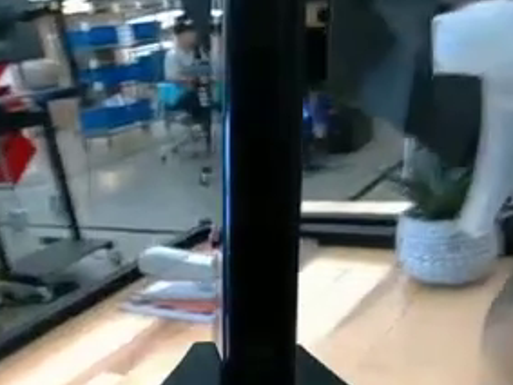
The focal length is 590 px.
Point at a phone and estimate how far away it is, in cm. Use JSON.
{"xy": [261, 207], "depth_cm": 8.2}
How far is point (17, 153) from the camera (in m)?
4.29
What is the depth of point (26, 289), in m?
3.53
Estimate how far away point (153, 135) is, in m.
5.31
